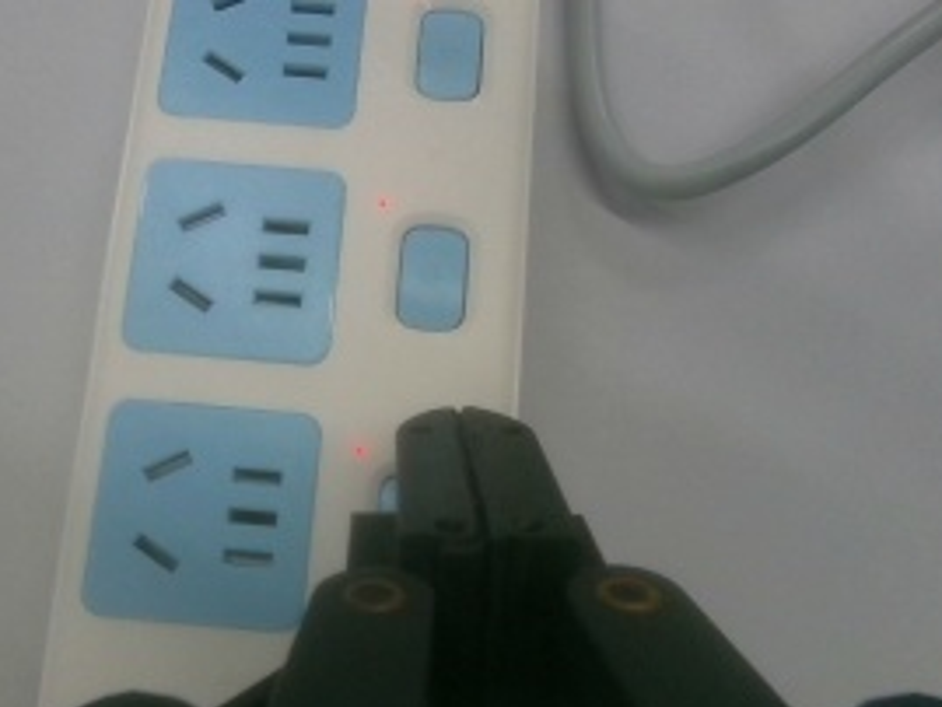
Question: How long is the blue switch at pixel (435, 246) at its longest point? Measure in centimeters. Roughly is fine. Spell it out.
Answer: Two centimetres.

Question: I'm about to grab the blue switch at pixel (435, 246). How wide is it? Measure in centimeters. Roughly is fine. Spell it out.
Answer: One centimetre.

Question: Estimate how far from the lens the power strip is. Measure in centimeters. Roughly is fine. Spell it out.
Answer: Thirteen centimetres.

